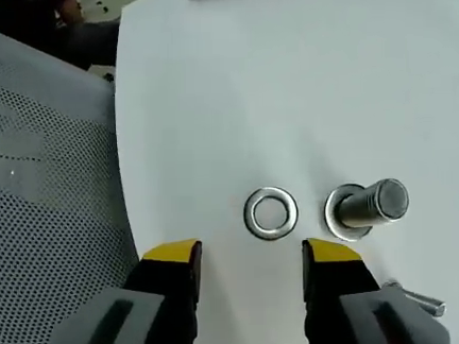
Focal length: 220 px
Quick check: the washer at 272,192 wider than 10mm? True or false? True
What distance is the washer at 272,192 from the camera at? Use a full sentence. The estimated depth of the washer at 272,192 from the camera is 15.0cm.
